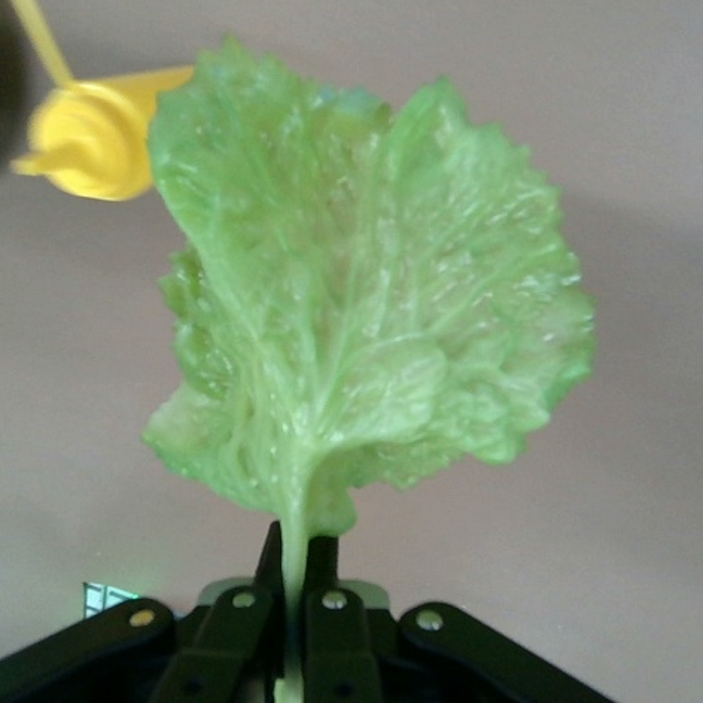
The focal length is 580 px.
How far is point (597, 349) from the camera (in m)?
0.380
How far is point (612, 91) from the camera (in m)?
0.309
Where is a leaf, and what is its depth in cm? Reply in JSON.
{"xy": [356, 301], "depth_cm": 13.6}
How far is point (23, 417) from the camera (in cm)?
51.9
